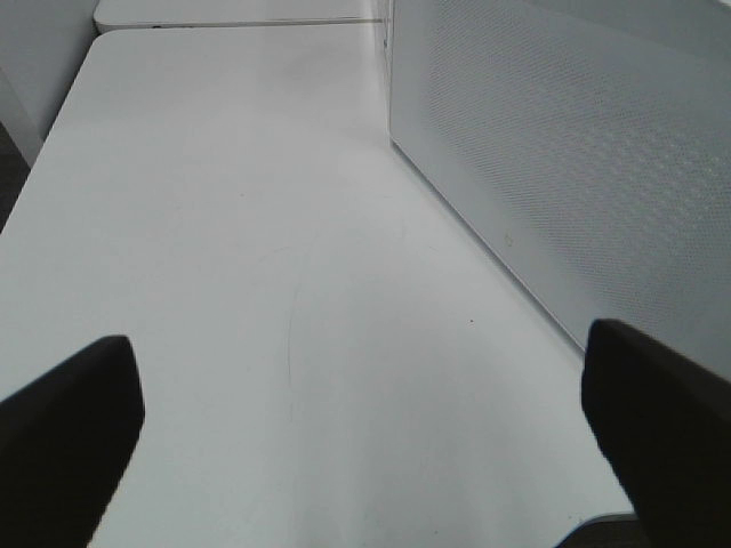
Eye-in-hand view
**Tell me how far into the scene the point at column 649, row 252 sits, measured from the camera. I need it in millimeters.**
306 millimeters

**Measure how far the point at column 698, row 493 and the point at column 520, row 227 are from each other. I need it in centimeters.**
32.6 centimeters

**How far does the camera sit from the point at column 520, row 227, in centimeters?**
40.4 centimeters

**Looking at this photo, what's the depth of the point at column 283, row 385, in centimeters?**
38.1 centimeters

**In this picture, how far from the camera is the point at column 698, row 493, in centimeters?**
8.7 centimeters

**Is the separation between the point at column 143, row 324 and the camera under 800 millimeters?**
Yes

